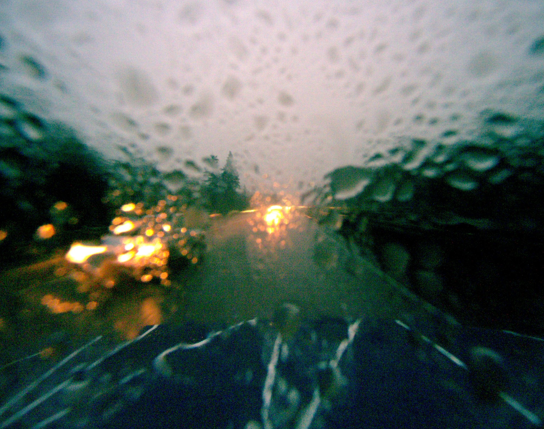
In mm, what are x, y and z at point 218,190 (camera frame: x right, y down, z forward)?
(-16574, -7463, 70591)

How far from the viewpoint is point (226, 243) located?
958cm

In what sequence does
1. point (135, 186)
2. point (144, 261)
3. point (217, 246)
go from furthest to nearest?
point (135, 186) → point (217, 246) → point (144, 261)

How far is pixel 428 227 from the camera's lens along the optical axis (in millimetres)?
6368

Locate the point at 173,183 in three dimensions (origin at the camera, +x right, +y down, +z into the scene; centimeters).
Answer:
(-2935, -943, 6778)

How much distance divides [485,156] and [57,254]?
55.0 m

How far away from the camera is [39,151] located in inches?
1157

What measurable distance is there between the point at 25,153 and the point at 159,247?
30.4m

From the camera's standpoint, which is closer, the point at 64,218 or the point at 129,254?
the point at 129,254

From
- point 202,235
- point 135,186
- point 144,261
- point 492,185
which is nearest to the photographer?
point 144,261

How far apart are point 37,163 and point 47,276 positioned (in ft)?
116

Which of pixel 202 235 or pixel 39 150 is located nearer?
pixel 202 235

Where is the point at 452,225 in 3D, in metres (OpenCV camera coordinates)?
(4.44, 0.26, 5.20)

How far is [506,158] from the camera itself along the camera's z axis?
3872cm

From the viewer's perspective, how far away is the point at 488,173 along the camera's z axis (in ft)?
116

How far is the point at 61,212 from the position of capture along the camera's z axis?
22200 mm

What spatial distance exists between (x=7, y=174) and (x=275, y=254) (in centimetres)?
3230

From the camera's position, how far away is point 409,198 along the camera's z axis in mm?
53862

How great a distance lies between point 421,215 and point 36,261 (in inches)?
518

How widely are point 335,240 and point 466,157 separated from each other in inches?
1731

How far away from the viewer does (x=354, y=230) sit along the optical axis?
11.9 metres

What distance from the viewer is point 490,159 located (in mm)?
36762

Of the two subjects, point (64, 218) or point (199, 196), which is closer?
point (64, 218)
